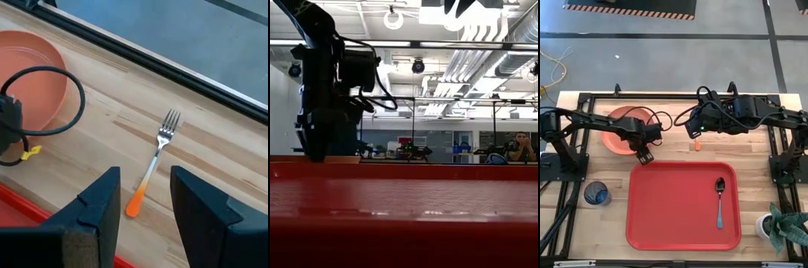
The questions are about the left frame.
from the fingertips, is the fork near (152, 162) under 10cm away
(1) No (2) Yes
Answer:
(1)
